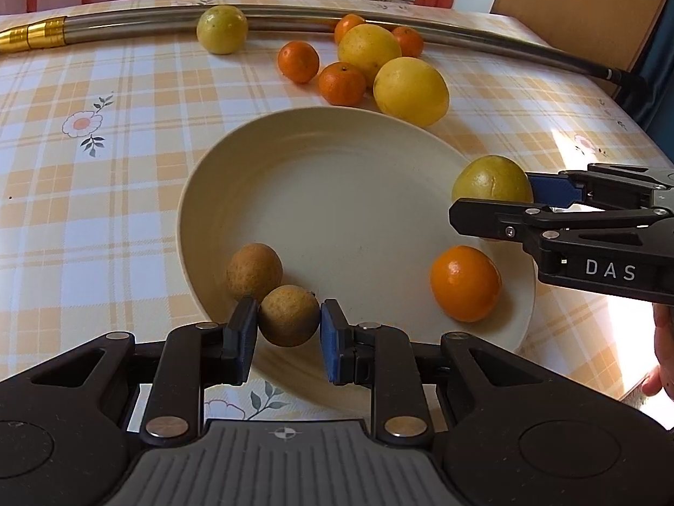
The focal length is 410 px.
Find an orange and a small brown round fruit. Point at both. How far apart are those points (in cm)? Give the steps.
Orange: pixel (465, 283), depth ≈ 17.8 cm
Small brown round fruit: pixel (288, 315), depth ≈ 13.0 cm
Offset across the image ≈ 8.4 cm
Depth offset = 17.8 - 13.0 = 4.8 cm
Total distance = sqrt(offset across the image^2 + depth offset^2) = sqrt(8.4^2 + 4.8^2) = 9.7 cm
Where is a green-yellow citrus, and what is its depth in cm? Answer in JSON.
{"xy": [222, 30], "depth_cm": 31.0}
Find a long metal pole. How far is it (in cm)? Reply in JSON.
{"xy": [164, 27], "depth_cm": 33.7}
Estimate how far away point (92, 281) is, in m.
0.182
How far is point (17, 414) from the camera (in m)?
0.054
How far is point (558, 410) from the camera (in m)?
0.056
